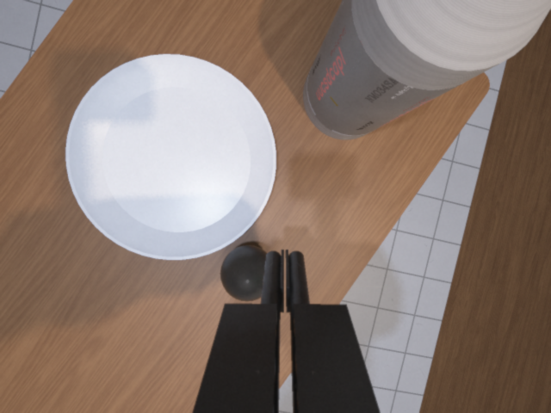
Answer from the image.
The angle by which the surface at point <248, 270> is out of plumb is 70 deg.
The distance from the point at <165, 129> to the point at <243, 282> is 12.8cm.
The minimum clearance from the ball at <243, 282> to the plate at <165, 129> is 0.5cm.
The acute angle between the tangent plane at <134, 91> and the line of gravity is 64 deg.
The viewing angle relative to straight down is 6 deg.
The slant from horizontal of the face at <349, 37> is 90 deg.
